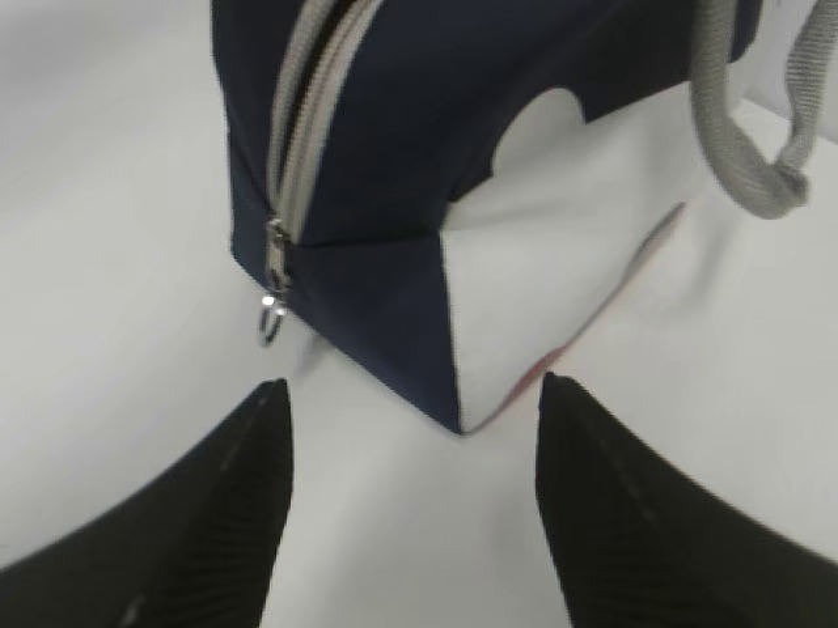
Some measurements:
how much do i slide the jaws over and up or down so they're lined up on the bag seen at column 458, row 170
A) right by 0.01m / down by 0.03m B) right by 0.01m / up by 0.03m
B
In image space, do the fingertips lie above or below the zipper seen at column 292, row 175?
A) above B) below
B
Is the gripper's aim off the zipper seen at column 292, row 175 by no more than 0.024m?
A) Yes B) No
B
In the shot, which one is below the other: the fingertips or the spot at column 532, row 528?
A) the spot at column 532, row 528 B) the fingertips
A
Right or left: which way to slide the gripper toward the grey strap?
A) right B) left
A
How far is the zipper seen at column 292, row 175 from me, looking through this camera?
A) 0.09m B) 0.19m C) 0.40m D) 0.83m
B
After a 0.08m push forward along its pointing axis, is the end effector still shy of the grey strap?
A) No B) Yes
B
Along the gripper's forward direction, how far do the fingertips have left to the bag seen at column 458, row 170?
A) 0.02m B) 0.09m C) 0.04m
B
